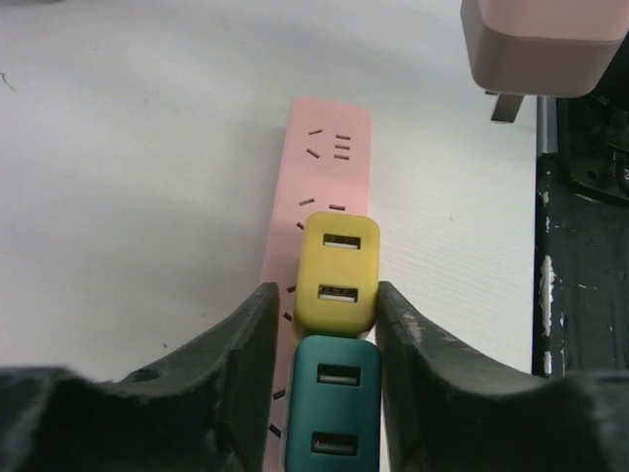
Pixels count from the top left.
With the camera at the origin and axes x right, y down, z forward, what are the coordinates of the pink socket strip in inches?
[-0.1, -1.6, 8.3]

